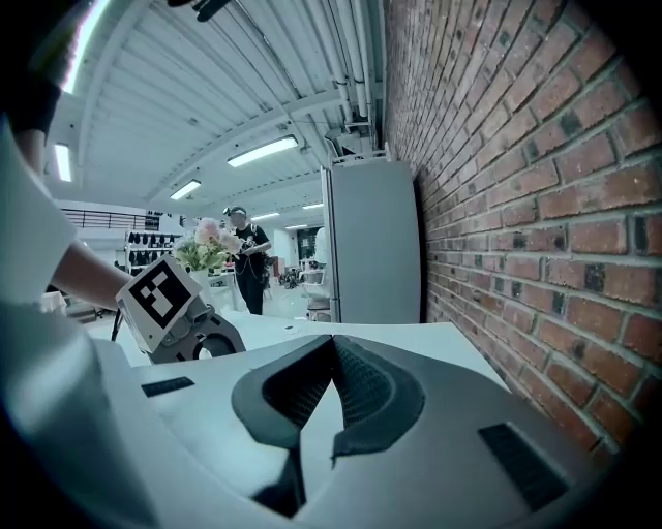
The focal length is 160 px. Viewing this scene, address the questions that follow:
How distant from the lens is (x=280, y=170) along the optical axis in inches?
123.92

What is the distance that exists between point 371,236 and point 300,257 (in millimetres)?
3200

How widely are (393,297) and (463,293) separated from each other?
41.7 cm

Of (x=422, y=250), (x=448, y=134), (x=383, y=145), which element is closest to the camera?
(x=448, y=134)

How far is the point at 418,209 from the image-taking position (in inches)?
37.23

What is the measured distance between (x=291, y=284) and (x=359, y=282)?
332.8 centimetres

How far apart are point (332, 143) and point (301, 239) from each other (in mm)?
2324

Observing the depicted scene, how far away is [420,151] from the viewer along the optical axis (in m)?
0.723

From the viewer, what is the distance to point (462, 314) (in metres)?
0.482

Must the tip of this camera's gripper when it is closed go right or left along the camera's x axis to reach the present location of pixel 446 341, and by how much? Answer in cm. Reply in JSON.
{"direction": "right", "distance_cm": 27.2}

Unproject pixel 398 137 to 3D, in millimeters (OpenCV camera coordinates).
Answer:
(553, -1021, 1064)

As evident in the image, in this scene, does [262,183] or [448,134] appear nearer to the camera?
[448,134]

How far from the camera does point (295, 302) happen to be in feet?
10.310

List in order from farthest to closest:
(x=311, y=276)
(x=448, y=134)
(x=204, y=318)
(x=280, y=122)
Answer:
(x=311, y=276)
(x=280, y=122)
(x=448, y=134)
(x=204, y=318)

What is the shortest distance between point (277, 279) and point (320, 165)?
2.978 m

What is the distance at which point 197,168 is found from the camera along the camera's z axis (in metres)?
2.317

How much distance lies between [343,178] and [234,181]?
11.756 feet

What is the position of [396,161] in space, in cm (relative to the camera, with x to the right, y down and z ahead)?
(37.8, -58.1, 80.4)

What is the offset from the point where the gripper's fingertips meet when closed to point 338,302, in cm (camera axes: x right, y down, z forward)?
(4.5, 20.7, 84.0)

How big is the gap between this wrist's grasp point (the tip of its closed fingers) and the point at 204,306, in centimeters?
15.3

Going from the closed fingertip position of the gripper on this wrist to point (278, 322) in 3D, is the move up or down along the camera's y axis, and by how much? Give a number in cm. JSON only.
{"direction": "down", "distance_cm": 16.1}

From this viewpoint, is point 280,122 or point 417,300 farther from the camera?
point 280,122

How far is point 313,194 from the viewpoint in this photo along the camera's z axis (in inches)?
140.59

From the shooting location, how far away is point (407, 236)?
827 mm

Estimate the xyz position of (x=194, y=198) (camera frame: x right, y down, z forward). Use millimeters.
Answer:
(-3713, -1653, 3296)

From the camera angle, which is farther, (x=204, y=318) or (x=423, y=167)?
(x=423, y=167)

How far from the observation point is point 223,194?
11.786 ft
